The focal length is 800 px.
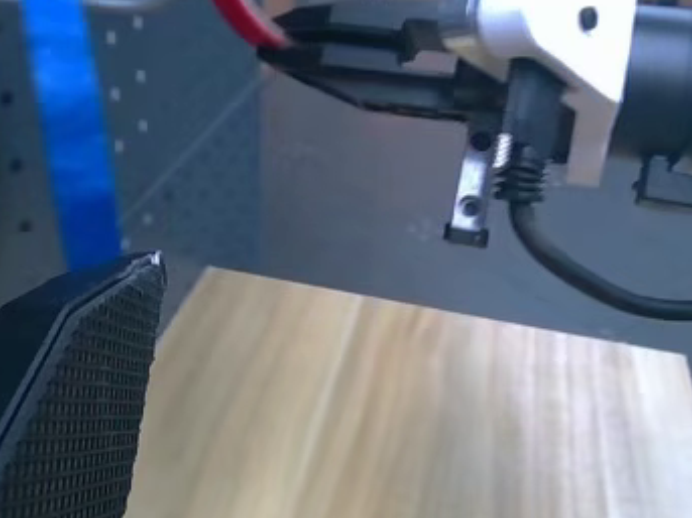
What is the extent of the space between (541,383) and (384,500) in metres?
0.118

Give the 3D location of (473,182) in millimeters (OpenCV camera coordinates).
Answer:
(37, -22, 230)

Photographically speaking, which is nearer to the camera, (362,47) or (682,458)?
(362,47)

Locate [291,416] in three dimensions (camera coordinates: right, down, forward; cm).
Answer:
(-2.5, 7.3, 37.8)

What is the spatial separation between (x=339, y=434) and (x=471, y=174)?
0.179 m

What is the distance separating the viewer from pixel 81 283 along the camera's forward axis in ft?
0.291

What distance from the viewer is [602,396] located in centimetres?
41.2

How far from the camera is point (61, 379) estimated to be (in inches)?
2.85

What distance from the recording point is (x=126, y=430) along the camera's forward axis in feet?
0.299

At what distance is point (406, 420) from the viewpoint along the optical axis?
38.3cm

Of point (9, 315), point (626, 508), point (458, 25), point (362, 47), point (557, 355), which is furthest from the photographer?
point (557, 355)

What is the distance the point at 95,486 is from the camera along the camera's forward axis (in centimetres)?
8.1

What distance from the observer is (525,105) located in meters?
0.206

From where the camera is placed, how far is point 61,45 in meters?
0.156

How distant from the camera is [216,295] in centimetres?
44.5

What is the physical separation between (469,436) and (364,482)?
59 millimetres

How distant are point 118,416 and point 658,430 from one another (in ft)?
1.181

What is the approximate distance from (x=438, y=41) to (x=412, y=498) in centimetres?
20.1

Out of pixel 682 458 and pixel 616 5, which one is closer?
pixel 616 5

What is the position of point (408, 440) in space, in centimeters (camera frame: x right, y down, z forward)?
(2.9, 8.3, 37.2)

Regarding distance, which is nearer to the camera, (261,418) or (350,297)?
(261,418)

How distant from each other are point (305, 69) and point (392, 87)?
2.8 cm

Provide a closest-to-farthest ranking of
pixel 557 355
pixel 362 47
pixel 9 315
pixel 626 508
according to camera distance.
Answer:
1. pixel 9 315
2. pixel 362 47
3. pixel 626 508
4. pixel 557 355
